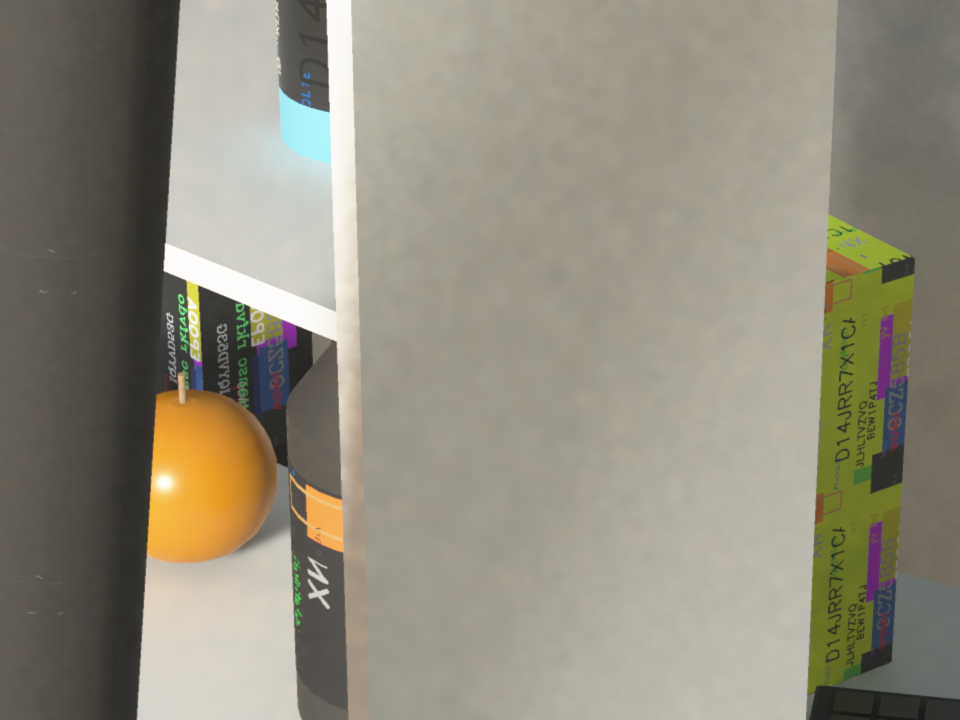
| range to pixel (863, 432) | 132cm |
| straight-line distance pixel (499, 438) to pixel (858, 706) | 54cm |
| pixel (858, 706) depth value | 132cm |
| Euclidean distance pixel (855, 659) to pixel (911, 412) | 38cm |
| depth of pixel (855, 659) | 137cm |
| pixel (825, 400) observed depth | 130cm |
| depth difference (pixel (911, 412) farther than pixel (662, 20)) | 91cm |
